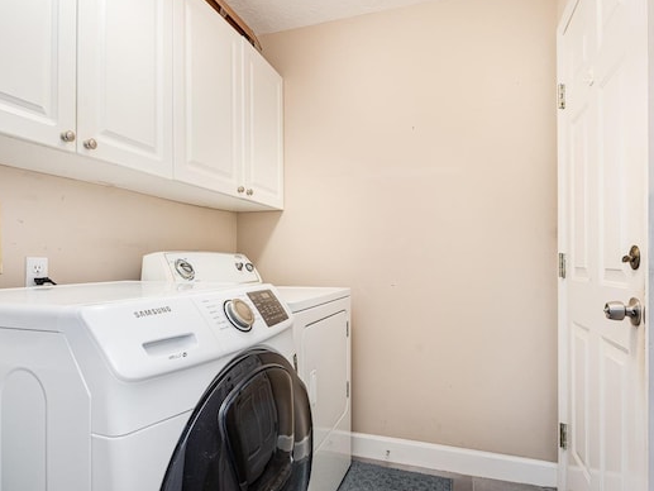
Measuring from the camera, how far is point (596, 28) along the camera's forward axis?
1336mm

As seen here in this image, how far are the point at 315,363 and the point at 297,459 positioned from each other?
19.9 inches

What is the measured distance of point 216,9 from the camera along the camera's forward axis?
5.81ft

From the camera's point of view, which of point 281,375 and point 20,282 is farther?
point 20,282

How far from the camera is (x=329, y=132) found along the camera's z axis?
2250 millimetres

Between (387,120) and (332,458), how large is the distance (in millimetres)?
1734

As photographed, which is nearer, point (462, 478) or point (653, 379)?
point (653, 379)

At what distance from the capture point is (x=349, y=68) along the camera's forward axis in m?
2.22

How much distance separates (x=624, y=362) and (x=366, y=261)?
4.15 feet

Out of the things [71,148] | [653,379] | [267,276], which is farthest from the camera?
[267,276]

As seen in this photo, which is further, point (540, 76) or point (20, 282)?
point (540, 76)

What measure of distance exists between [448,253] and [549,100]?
34.2 inches

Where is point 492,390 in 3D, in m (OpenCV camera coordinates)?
(0.83, 0.73, 1.93)

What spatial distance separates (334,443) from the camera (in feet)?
5.73

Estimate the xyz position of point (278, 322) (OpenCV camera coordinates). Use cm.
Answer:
(-14, 22, 111)

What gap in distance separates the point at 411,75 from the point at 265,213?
45.1 inches

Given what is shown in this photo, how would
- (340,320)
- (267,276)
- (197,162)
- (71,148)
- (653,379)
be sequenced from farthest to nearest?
1. (267,276)
2. (340,320)
3. (197,162)
4. (71,148)
5. (653,379)

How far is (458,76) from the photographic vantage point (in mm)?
2026

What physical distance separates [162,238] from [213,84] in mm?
754

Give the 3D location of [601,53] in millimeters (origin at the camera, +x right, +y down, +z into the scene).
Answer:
(895, -624, 1285)

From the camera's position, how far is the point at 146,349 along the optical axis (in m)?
0.70

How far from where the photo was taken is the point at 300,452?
1083 millimetres

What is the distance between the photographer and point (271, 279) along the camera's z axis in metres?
2.34
